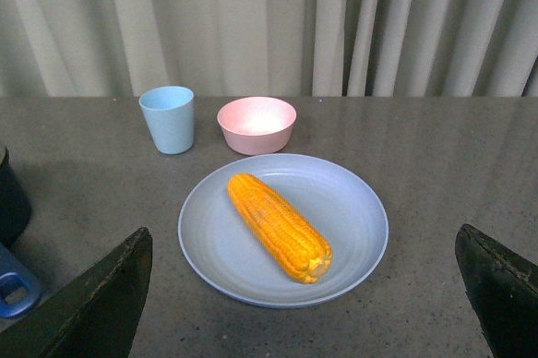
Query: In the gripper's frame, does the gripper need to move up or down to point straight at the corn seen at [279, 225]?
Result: Move down.
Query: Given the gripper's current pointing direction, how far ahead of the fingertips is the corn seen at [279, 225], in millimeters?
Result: Estimated 205mm.
